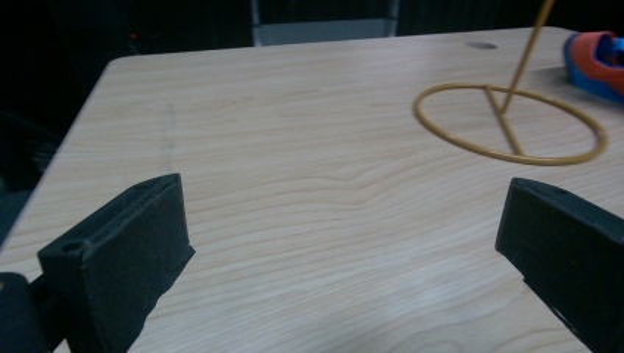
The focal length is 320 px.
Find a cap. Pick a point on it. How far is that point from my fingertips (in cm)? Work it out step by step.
Where the fingertips would meet: pixel (339, 198), depth ≈ 11.4 cm
Cap: pixel (599, 62), depth ≈ 31.8 cm
Forward = object depth - fingertip depth = 31.8 - 11.4 = 20.4 cm
Right of the fingertips ≈ 27.8 cm
Down from the fingertips ≈ -12.2 cm
Distance = sqrt(forward^2 + right^2 + down^2) = sqrt(20.4^2 + 27.8^2 + (-12.2)^2) = 36.6 cm
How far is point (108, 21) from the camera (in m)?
1.099
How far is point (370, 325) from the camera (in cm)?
13.8
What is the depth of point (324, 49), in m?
0.489
